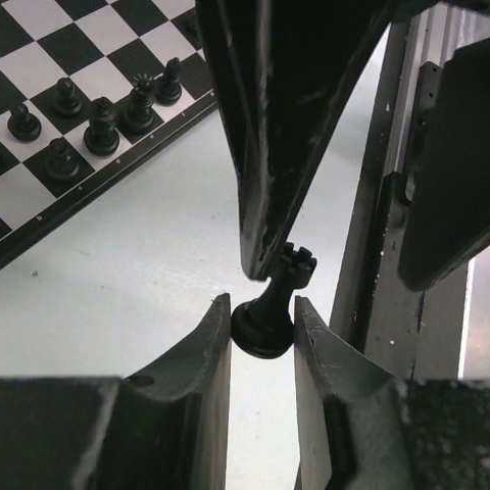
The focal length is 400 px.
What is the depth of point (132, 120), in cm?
31.1
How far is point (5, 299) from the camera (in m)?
0.280
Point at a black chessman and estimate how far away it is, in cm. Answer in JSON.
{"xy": [100, 137], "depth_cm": 29.4}
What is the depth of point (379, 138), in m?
0.455
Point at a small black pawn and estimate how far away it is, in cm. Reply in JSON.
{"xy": [23, 125], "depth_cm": 28.2}
